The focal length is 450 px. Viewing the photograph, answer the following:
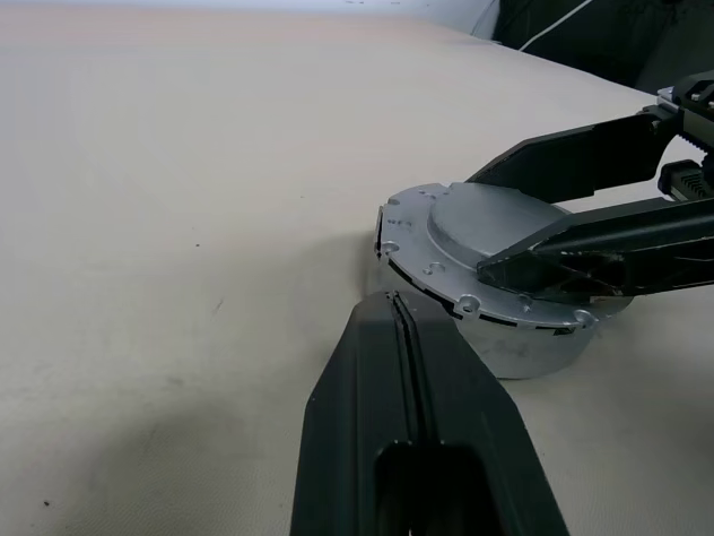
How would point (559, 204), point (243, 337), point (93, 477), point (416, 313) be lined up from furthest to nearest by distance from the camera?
point (559, 204) → point (243, 337) → point (93, 477) → point (416, 313)

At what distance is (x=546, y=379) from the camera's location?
158mm

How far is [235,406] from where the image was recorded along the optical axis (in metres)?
0.132

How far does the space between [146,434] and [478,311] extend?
98 mm

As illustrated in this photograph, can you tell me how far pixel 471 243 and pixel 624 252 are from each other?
0.043 m

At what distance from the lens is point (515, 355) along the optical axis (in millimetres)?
141

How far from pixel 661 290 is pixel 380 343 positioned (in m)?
0.092

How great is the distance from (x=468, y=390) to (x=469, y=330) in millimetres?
71

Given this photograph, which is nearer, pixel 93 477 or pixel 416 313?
pixel 416 313

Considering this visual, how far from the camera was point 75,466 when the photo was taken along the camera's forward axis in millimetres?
111

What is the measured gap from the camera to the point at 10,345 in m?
0.137

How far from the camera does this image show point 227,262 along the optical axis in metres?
0.183

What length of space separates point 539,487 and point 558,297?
91 millimetres

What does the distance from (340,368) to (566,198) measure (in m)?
0.155

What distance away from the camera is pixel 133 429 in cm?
12.2

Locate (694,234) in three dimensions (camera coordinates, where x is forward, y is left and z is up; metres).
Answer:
(0.110, -0.084, 0.008)

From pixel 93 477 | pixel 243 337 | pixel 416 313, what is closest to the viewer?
pixel 416 313

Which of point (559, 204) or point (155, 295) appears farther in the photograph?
point (559, 204)

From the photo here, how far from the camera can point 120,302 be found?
0.518 feet

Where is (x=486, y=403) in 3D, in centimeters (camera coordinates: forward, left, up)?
(6.3, -1.8, -1.9)

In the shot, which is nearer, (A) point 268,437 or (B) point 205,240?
(A) point 268,437

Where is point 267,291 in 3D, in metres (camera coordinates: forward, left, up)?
(0.175, 0.035, -0.009)

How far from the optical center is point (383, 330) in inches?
2.92
